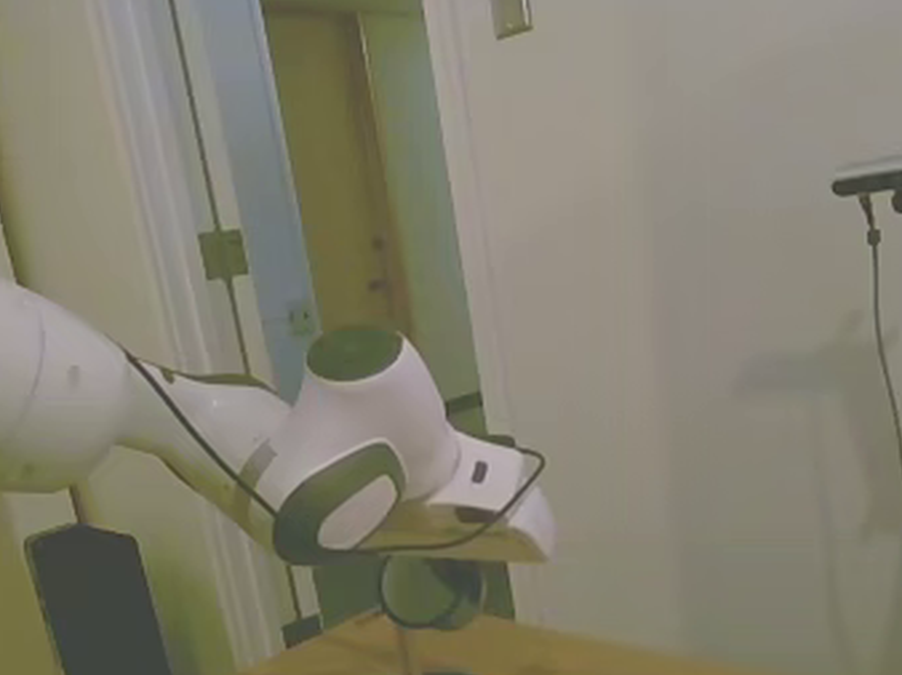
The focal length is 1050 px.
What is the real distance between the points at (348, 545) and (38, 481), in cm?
24.0
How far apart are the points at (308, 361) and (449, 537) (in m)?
0.223
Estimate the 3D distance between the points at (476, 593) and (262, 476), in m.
0.308
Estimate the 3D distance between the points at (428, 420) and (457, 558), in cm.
20.1
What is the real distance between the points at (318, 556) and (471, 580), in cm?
24.4
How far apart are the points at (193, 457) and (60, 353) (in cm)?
23.8
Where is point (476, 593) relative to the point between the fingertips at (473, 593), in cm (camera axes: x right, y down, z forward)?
0.5, -0.3, -2.5
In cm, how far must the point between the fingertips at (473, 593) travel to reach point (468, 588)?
3.1
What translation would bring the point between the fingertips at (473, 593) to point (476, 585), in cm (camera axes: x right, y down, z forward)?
0.5, -1.1, -3.7
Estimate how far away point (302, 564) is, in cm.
75.1
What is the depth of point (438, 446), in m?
0.806
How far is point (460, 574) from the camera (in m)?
0.965
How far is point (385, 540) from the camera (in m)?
0.926
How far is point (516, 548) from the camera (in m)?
0.891
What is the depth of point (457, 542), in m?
0.904
